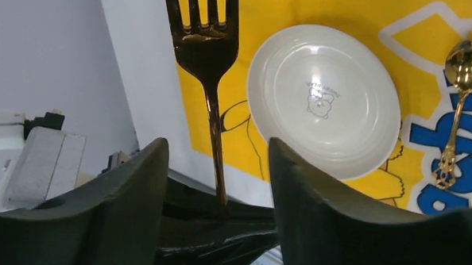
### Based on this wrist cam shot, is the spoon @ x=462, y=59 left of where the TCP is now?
no

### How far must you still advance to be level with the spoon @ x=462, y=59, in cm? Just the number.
11.3

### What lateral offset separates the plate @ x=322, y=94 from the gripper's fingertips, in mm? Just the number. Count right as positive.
+124

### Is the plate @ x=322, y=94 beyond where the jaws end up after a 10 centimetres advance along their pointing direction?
yes

